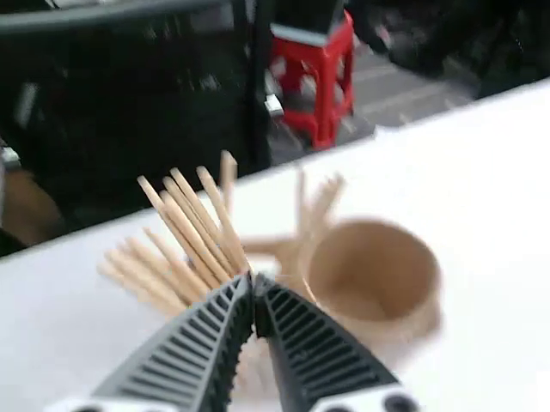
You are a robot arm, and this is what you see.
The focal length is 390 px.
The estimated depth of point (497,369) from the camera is 33.9 centimetres.
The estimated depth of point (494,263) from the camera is 40.2 centimetres.
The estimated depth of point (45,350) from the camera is 36.6 centimetres.
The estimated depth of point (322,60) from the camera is 123.9 centimetres.
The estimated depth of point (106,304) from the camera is 39.2 centimetres.
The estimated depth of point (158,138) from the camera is 65.0 centimetres.
